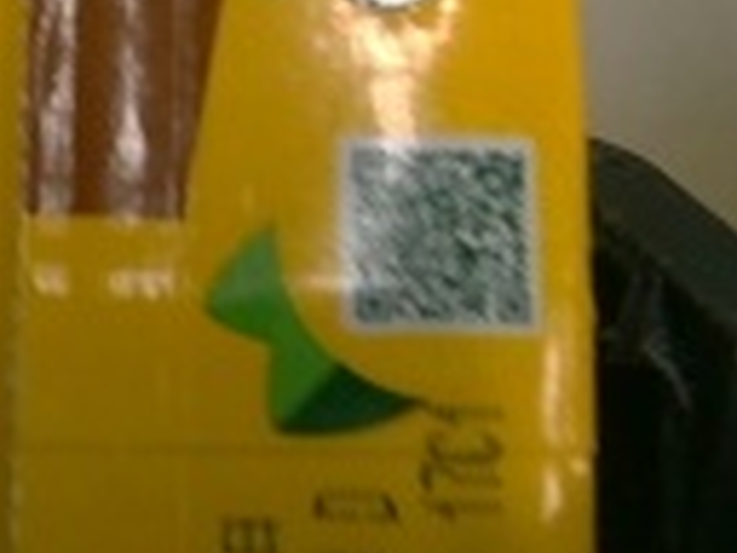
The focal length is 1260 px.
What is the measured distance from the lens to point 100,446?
0.066 m

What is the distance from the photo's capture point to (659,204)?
9.3 centimetres

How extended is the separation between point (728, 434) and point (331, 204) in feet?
0.087

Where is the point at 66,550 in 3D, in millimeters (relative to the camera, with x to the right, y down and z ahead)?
(-16, 15, 66)

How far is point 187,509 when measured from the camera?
69mm

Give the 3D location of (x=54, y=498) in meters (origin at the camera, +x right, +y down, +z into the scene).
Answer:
(-0.017, 0.012, 0.066)

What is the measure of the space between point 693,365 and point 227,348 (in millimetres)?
28

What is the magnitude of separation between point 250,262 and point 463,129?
1.6 centimetres

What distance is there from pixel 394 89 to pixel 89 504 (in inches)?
1.30

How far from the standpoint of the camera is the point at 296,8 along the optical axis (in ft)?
0.264

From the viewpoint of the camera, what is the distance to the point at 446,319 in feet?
0.261

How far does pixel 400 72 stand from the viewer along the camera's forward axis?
0.268ft

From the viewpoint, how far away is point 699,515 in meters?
0.080

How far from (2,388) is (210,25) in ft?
0.090

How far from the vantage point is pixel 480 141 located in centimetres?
8.3

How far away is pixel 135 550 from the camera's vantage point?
67 mm

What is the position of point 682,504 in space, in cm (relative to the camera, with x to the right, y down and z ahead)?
(1.8, 1.3, 8.1)
